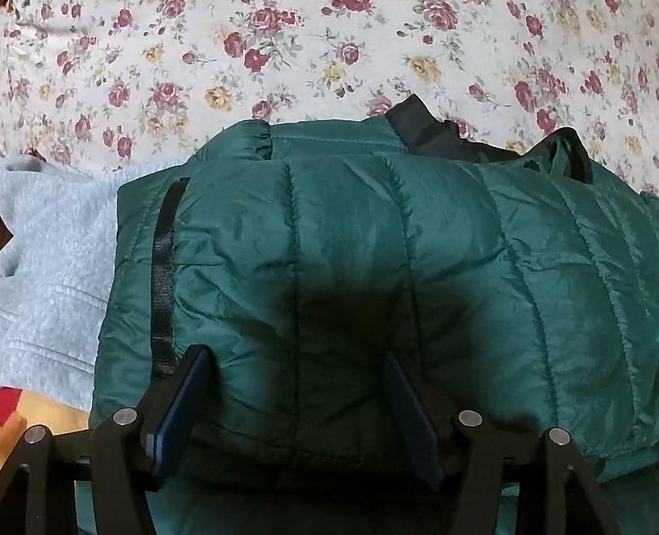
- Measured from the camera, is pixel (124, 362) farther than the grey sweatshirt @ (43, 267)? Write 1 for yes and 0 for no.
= 0
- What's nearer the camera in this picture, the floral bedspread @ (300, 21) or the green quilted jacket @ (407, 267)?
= green quilted jacket
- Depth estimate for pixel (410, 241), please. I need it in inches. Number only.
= 5.0
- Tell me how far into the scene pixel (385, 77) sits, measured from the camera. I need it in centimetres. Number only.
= 23.2
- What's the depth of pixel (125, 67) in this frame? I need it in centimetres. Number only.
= 24.6
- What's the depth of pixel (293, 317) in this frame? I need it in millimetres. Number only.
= 112
